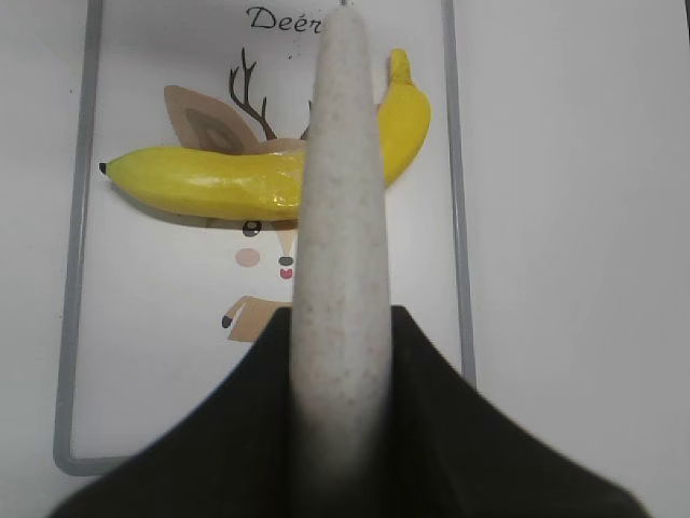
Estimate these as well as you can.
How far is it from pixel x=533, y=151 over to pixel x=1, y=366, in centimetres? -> 33.1 centimetres
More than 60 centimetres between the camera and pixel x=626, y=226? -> No
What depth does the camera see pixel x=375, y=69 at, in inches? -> 13.2 inches
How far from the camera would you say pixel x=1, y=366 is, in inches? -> 10.8 inches
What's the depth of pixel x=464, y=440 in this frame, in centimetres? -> 7.0 centimetres
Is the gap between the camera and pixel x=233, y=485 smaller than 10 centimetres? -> Yes
